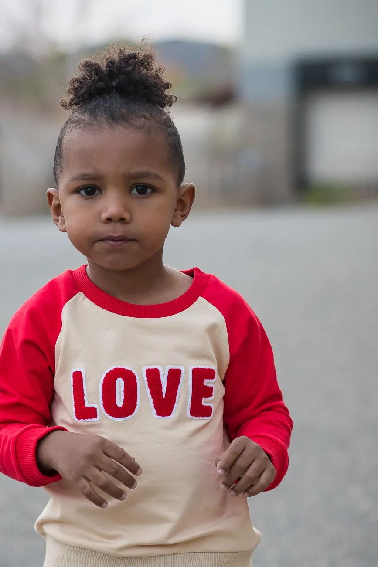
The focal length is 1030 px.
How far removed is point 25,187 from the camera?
16.5 metres

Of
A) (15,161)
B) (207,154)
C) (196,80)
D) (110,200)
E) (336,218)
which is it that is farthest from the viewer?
(196,80)

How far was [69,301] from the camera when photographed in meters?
1.55

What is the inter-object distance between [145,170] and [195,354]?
0.92 ft

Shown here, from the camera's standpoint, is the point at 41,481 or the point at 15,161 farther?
the point at 15,161

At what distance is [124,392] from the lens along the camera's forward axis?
1.50 m

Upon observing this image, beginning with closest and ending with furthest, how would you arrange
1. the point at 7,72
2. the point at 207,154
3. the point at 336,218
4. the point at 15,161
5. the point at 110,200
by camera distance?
the point at 110,200 < the point at 336,218 < the point at 15,161 < the point at 207,154 < the point at 7,72

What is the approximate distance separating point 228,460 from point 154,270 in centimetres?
31

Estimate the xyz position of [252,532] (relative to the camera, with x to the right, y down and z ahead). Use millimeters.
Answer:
(101, 393, 1622)

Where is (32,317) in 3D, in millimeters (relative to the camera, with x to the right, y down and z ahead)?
(-233, 50, 1537)

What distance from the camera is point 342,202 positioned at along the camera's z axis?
19117mm

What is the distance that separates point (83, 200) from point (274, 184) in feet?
61.3

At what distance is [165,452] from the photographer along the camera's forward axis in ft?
4.94

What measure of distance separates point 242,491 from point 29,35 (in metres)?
23.5

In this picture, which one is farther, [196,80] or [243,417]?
[196,80]

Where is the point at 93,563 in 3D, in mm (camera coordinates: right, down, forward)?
(-142, 420, 1533)

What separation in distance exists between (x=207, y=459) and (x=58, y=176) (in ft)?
1.56

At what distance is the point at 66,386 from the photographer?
5.05ft

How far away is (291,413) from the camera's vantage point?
485cm

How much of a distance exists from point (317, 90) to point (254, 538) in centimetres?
2010

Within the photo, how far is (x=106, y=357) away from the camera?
151 cm

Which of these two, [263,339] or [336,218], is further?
[336,218]

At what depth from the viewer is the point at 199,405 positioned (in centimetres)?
153
